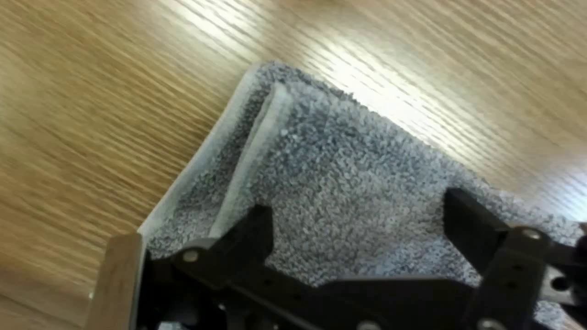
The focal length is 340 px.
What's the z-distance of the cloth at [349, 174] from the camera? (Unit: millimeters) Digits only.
149
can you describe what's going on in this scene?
a folded grey towel is lying on a shiny wooden surface. black gripper parts with screws show along the bottom and right side, close to the towel. light is reflecting off the wood near the top and right.
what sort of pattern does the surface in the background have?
it has a streaky wood grain with thin lighter and darker lines.
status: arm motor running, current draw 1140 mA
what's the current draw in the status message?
the current draw is 1140 mA.
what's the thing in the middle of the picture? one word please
towel
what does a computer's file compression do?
it shrinks files so they take up less storage space and are quicker to send.
